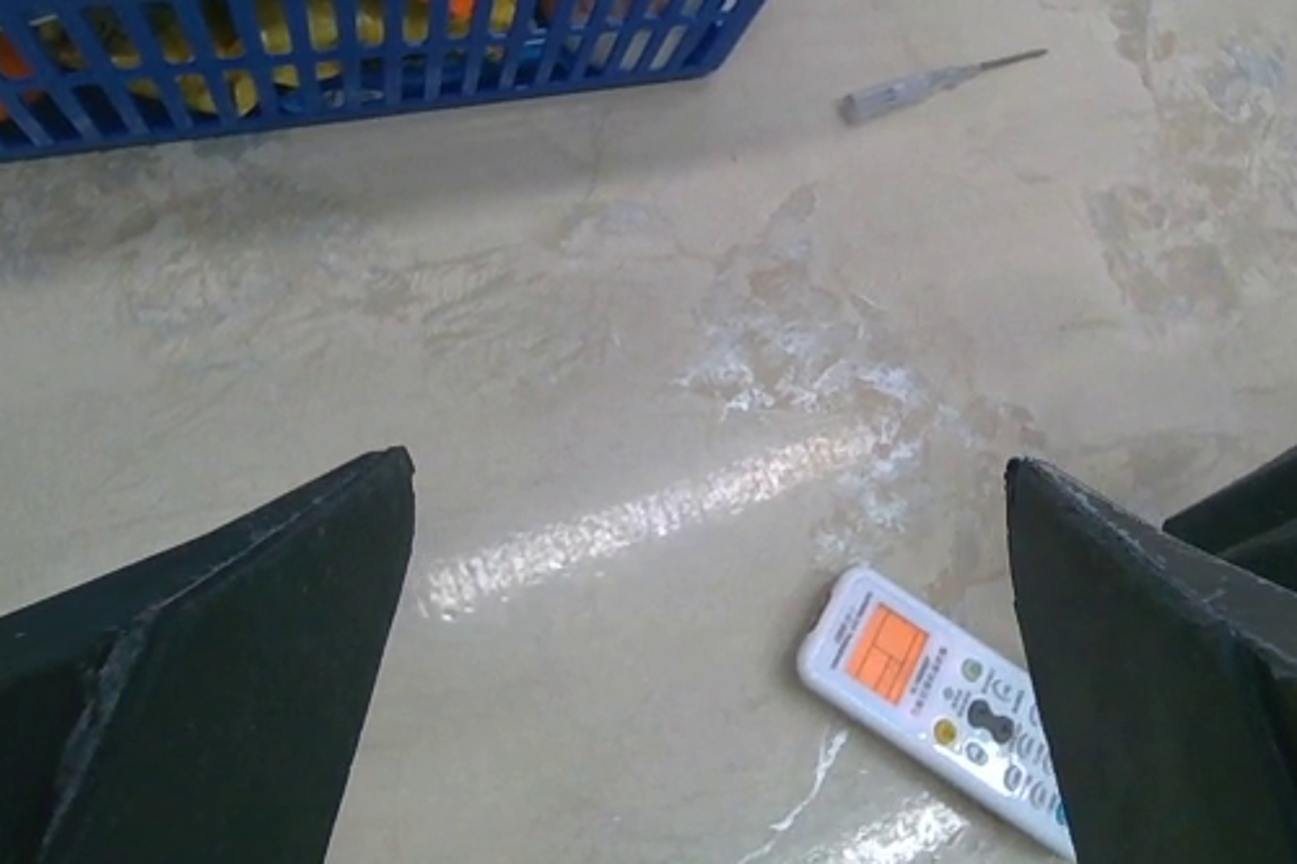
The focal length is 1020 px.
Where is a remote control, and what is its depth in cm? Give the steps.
Pixel: (880, 655)
Endpoints: (926, 763), (997, 655)
Apparent span = √((997 - 926)² + (763 - 655)²) = 129 px
Real span ≈ 4.7 cm
Distance = focal length · real span / apparent span = 1020 · 4.7 / 129 = 37.2 cm
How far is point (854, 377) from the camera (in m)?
0.430
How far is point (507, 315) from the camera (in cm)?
39.5
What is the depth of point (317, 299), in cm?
37.6
